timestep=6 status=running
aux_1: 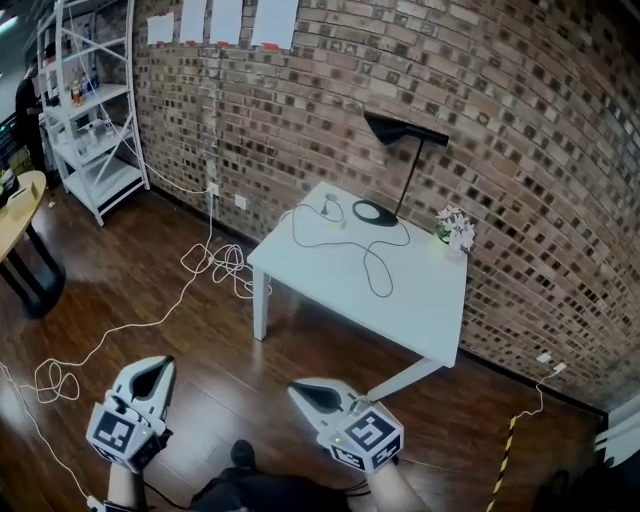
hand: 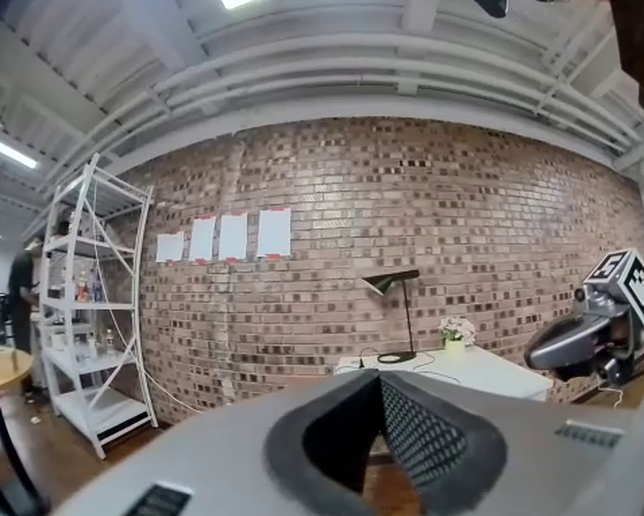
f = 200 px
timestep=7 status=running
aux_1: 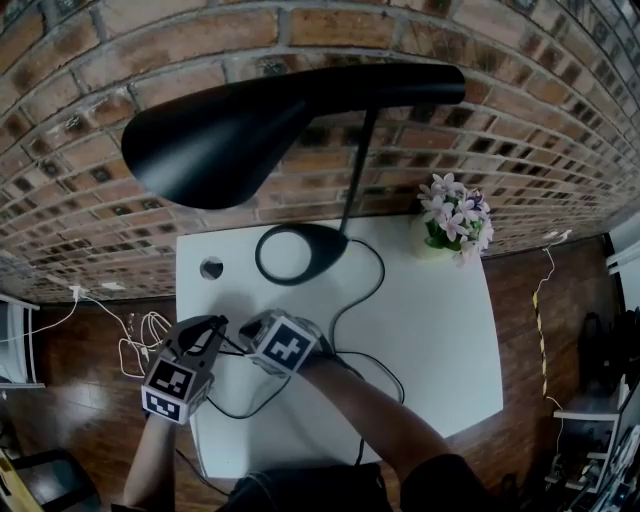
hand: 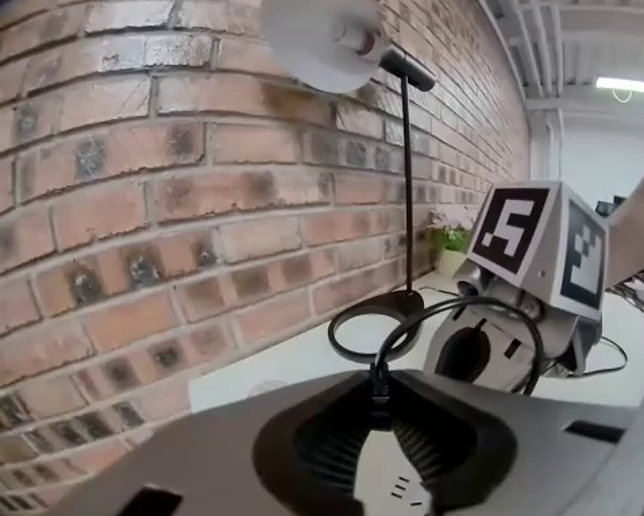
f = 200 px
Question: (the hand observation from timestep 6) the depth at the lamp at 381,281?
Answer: Approximately 0.97 m.

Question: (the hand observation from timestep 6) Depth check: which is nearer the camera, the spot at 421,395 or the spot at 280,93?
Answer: The spot at 421,395 is closest.

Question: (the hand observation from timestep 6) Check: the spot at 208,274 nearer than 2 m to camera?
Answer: Yes

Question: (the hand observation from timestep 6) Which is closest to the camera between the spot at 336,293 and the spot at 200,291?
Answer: The nearer one is the spot at 336,293.

